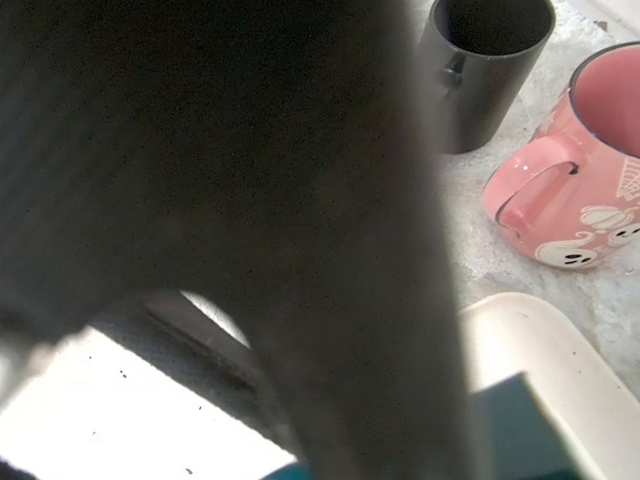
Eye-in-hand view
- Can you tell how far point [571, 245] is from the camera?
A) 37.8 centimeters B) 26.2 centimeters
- A) 37.8 centimeters
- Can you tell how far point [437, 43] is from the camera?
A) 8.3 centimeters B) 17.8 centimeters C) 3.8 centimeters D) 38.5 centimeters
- D) 38.5 centimeters
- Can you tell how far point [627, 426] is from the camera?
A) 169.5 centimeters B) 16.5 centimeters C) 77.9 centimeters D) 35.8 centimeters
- D) 35.8 centimeters
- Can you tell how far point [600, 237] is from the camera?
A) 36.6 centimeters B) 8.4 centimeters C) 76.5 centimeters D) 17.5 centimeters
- A) 36.6 centimeters
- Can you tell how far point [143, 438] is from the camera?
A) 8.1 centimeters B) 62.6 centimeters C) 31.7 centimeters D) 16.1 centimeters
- C) 31.7 centimeters
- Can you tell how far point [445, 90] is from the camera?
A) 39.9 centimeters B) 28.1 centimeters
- A) 39.9 centimeters
